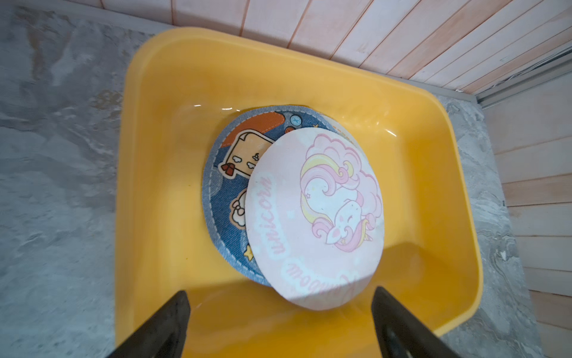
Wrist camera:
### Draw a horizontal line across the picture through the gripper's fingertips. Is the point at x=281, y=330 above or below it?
Below.

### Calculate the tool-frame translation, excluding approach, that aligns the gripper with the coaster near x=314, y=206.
34 mm to the right, then 26 mm down.

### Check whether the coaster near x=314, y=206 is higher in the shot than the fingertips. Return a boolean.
True.

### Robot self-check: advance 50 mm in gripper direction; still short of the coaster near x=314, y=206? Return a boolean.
true

